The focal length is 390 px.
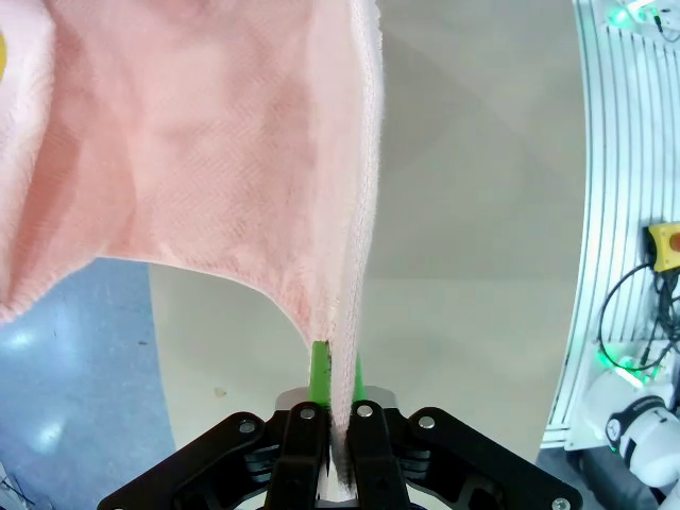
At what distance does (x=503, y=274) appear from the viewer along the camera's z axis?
0.461m

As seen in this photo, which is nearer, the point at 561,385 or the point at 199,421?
the point at 199,421

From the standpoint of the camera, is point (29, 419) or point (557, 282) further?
point (29, 419)

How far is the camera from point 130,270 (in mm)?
1480

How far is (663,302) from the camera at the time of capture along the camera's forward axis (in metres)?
0.553

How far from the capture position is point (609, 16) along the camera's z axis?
1.563 ft

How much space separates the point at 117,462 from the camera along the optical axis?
5.661ft

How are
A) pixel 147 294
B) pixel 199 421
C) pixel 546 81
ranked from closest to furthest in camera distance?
pixel 546 81, pixel 199 421, pixel 147 294

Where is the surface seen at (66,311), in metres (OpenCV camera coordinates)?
(-1.361, 0.252, 1.571)

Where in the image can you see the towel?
(214, 139)

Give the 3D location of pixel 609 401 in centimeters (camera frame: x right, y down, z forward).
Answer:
(49.1, 25.5, 54.7)

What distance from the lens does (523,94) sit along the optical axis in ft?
1.361

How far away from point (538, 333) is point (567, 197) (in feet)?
0.609

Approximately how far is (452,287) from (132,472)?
2.155 metres

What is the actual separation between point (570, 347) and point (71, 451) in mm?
2596

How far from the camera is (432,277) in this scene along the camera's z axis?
0.471 meters

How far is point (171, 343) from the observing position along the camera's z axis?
1.743ft

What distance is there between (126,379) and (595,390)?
6.025 ft
